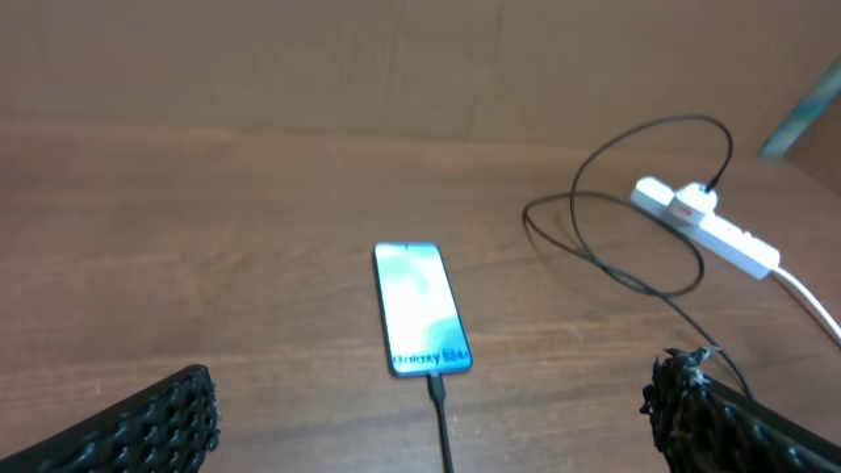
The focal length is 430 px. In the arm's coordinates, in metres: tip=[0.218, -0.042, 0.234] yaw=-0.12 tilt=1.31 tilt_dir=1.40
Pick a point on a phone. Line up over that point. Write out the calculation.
Phone: at (427, 347)
Spot straight below the gripper: below the image
Offset right in the image ~ 0.056 m
Offset up in the image ~ 0.175 m
Image right, in the arm's axes = (cos(yaw), sin(yaw)) = (cos(-0.12), sin(-0.12)) = (0.993, -0.120)
Image up, in the arm's axes = (-sin(yaw), cos(yaw)) = (0.120, 0.993)
Move = offset right * image right + offset up * image up = 0.056 * (0.993, -0.120) + 0.175 * (0.120, 0.993) = (0.077, 0.167) m
New position = tip + move = (0.218, -0.042) + (0.077, 0.167) = (0.295, 0.125) m
Distance to move = sqrt(0.077**2 + 0.167**2) = 0.184 m
Lined up before moving (within 0.02 m)? 0.184 >= 0.02, so no
